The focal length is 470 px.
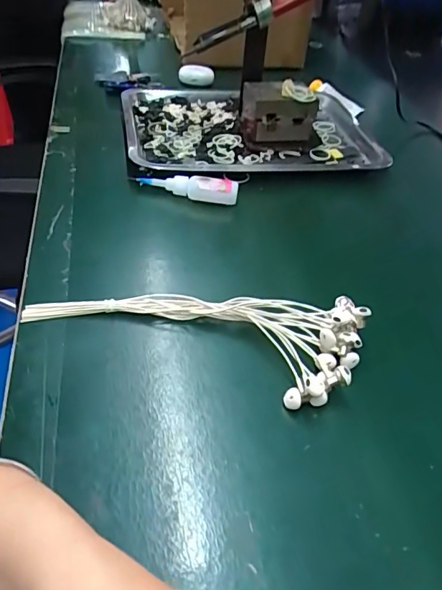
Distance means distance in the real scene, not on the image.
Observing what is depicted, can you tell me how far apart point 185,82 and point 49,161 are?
13.06 inches

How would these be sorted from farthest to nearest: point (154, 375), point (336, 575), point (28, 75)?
point (28, 75), point (154, 375), point (336, 575)

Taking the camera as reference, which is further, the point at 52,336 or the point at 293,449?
the point at 52,336

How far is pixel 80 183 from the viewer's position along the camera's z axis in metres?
0.575

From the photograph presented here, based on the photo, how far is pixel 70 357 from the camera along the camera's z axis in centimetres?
37.5

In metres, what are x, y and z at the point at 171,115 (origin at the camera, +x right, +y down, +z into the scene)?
(-0.073, -0.267, 0.704)

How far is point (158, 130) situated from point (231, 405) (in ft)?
1.483

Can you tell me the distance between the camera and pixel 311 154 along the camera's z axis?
0.657m

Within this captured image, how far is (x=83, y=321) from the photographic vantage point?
40.6 cm

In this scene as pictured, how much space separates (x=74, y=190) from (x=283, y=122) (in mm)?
287

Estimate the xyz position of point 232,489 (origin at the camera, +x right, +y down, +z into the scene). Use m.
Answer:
(0.007, 0.127, 0.308)

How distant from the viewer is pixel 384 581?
27.5 cm

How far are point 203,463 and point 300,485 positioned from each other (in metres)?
0.066

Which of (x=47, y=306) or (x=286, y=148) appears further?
(x=286, y=148)

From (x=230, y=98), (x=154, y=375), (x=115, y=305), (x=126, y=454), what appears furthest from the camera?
(x=230, y=98)

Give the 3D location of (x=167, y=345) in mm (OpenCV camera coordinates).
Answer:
(-45, 42, 395)

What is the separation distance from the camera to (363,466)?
0.326 meters

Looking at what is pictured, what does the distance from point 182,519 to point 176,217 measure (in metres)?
0.351

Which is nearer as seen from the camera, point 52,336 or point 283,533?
point 283,533

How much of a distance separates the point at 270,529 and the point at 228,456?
54 millimetres

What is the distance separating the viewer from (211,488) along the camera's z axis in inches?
12.07

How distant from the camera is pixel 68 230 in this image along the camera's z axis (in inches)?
19.46

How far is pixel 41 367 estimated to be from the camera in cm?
35.4
